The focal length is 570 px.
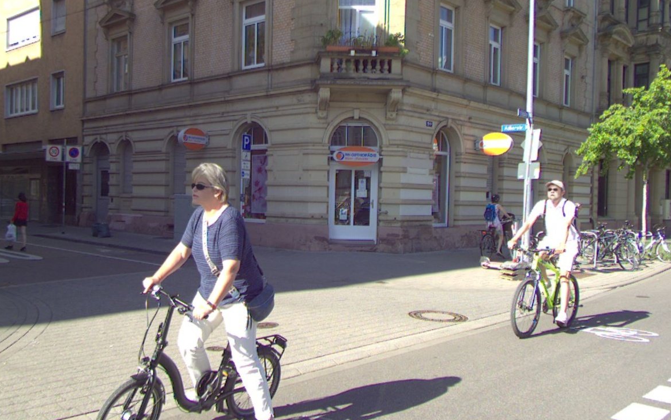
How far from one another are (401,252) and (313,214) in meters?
2.61

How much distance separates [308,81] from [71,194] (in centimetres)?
1382

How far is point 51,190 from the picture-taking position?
2451cm

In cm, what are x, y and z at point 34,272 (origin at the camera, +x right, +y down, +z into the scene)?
(-618, 124, 1111)

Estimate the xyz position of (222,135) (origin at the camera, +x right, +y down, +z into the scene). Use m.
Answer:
(-3.66, -2.33, 18.18)

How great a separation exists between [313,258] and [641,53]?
2269 centimetres

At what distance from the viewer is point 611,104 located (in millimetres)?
26824

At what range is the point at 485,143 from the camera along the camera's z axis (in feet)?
62.8

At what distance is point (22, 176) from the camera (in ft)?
84.1

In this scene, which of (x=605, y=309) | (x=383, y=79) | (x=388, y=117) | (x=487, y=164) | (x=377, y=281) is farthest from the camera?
(x=487, y=164)

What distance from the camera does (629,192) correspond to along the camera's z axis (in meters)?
28.8

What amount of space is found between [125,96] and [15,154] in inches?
283

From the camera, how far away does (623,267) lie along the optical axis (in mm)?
15308

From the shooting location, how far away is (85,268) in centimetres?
1175

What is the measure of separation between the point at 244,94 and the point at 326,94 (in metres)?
3.29

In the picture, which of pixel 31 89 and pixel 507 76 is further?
pixel 31 89

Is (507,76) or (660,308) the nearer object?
(660,308)

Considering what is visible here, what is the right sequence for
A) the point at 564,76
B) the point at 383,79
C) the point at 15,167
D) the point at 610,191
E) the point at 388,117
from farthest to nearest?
the point at 15,167, the point at 610,191, the point at 564,76, the point at 388,117, the point at 383,79

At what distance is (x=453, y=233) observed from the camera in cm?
1829

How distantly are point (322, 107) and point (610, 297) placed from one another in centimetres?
862

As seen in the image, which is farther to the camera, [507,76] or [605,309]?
[507,76]

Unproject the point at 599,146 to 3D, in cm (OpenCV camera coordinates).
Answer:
(940, -223, 2206)

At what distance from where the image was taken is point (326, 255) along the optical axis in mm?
14940
